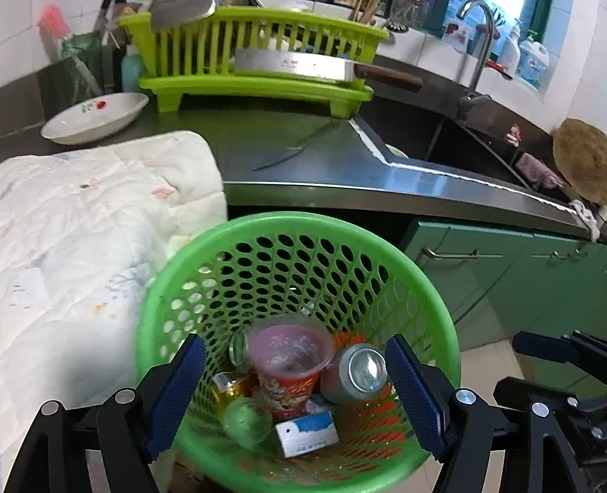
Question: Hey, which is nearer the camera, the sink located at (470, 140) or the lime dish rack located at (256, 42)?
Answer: The lime dish rack, it seems.

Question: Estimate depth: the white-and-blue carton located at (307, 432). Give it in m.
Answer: The depth is 0.262 meters.

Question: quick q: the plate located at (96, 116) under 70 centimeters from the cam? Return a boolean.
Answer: true

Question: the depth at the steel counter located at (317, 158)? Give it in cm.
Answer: Looks like 34.0 centimeters.

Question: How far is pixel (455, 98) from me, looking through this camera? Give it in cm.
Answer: Estimated at 72.0 centimeters.

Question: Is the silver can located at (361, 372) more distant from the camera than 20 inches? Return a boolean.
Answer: false

